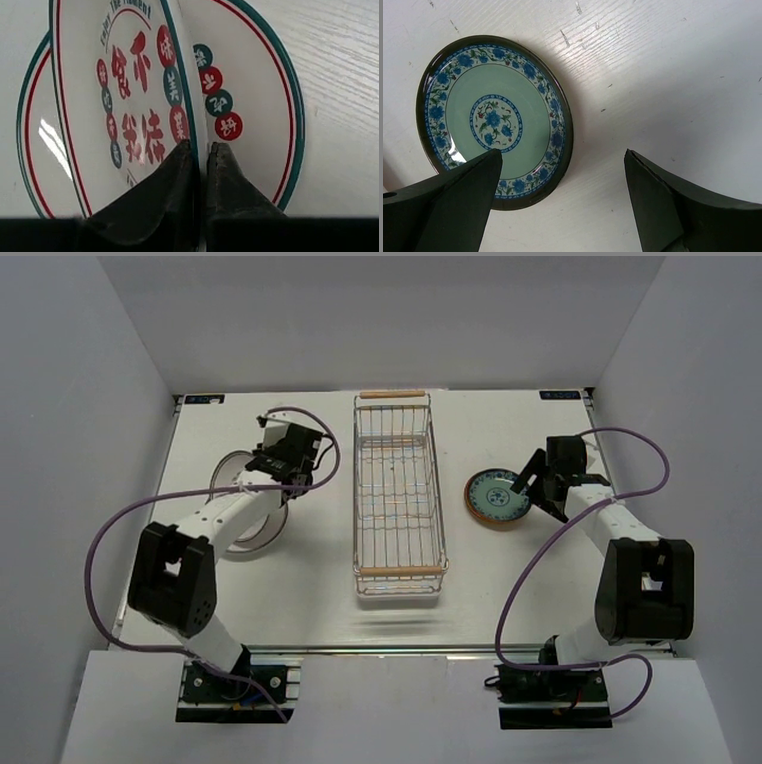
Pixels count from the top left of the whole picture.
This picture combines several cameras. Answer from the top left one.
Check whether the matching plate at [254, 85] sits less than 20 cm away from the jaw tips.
Yes.
